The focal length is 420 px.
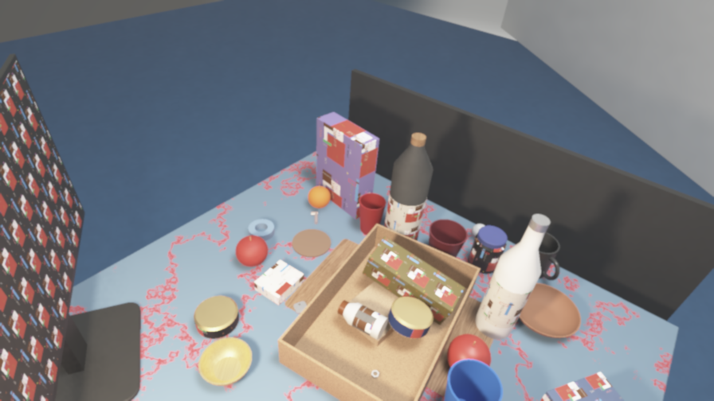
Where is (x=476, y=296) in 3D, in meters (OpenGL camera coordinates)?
(0.274, -0.220, -0.969)

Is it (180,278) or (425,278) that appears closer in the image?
(425,278)

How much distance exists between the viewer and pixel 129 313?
0.858 metres

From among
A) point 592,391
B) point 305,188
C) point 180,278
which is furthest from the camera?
point 305,188

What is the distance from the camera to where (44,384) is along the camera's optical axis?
0.577 metres

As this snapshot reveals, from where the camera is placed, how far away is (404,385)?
78.9cm

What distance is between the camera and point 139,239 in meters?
2.026

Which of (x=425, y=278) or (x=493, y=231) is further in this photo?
(x=493, y=231)

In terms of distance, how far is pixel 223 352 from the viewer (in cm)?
80.7

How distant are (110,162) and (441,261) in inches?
89.03

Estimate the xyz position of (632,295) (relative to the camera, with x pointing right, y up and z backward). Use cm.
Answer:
(73.0, -25.3, -112.4)

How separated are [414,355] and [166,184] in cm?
197.2

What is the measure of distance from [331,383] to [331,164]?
56.5 centimetres

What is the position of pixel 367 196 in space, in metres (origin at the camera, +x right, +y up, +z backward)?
(0.028, 0.011, -1.084)

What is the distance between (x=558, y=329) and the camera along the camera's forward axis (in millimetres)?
907

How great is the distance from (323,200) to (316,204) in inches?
0.88

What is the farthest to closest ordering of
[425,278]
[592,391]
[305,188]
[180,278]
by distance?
1. [305,188]
2. [180,278]
3. [425,278]
4. [592,391]

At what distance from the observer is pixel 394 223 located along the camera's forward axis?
1007 mm

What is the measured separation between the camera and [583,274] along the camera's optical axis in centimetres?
118.7

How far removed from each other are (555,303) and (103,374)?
92.4 cm

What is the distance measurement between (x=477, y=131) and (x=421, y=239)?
1.154 ft

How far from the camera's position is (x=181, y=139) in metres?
2.736
